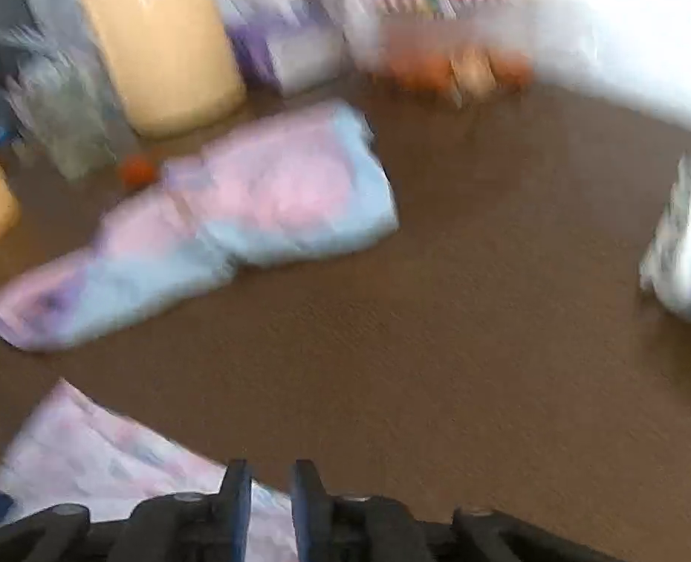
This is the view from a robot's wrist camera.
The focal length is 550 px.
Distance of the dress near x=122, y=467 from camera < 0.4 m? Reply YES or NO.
YES

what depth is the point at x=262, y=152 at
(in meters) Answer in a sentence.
The depth is 0.404 m.

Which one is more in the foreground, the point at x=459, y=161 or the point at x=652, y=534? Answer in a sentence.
The point at x=652, y=534 sits closer.

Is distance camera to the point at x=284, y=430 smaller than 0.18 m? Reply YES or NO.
NO

